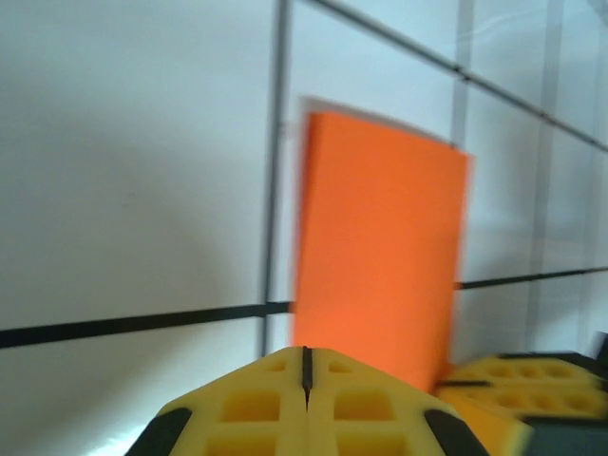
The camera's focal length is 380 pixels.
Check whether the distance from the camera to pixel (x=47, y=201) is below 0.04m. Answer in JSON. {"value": false}
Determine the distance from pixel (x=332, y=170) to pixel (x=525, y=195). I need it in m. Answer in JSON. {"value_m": 0.155}
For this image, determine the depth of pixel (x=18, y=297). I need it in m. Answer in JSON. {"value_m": 0.079}
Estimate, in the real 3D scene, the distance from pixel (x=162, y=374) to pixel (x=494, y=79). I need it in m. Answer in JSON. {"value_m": 0.203}
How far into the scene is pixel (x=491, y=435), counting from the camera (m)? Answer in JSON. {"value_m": 0.147}
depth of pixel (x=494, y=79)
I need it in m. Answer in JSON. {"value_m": 0.193}
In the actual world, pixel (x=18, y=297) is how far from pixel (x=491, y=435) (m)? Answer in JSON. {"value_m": 0.165}
